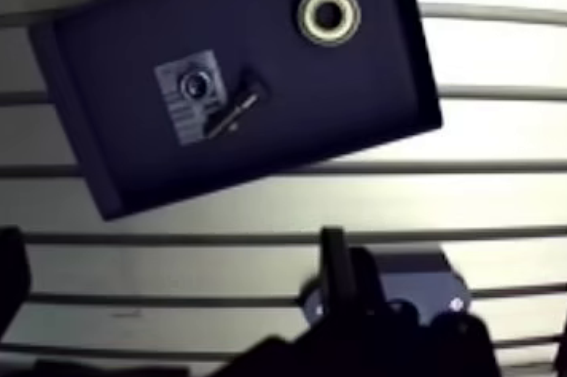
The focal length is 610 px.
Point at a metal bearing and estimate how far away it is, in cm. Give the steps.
Pixel: (327, 31)
Edges: (298, 15), (360, 15)
Size in the image = 360 − 298 = 62 px
Real size ≈ 3.4 cm
Distance from the camera = focal length × real size ÷ size in the image = 610 × 3.4 ÷ 62 = 33.5 cm
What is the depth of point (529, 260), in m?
0.41
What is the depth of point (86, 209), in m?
0.39
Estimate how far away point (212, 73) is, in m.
0.35
